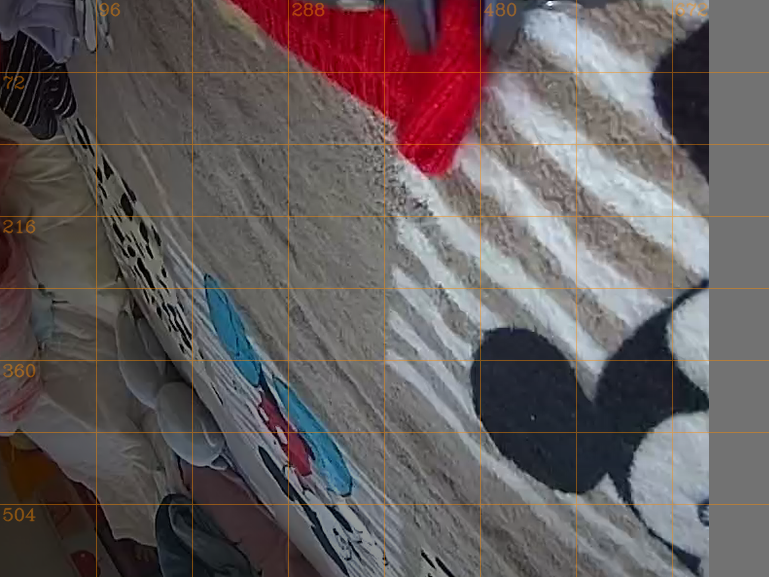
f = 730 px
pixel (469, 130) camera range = 16.8 centimetres
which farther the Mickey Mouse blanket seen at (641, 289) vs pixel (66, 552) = Pixel (66, 552)
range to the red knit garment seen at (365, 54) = 18.2 centimetres
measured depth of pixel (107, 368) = 118.2 centimetres
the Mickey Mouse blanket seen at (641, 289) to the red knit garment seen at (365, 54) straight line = 9.2 centimetres
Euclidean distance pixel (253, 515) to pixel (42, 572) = 86.8 centimetres
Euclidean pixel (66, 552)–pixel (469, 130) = 168.0 centimetres
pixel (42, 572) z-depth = 154.3 centimetres
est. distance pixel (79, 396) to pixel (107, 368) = 7.9 centimetres
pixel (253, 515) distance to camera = 104.0 centimetres
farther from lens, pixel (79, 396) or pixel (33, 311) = Pixel (79, 396)
